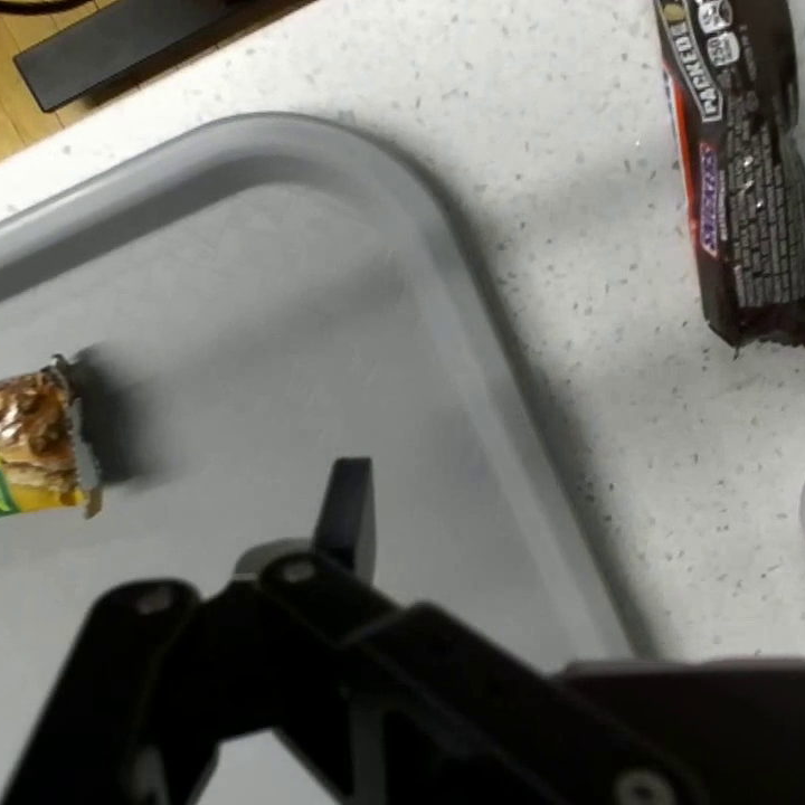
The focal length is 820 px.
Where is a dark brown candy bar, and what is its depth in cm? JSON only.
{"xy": [728, 37], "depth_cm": 20.8}
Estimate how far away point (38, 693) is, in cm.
30.9
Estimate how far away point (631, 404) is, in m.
0.27
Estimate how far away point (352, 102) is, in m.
0.24
